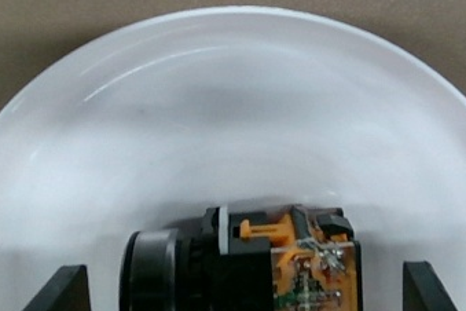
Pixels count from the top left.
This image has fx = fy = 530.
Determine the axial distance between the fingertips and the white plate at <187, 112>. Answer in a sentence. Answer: Ignoring sideways offset, the white plate at <187, 112> is ahead of the fingertips along the gripper's axis by 0.006 m.
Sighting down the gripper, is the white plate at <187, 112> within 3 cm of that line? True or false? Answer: False.
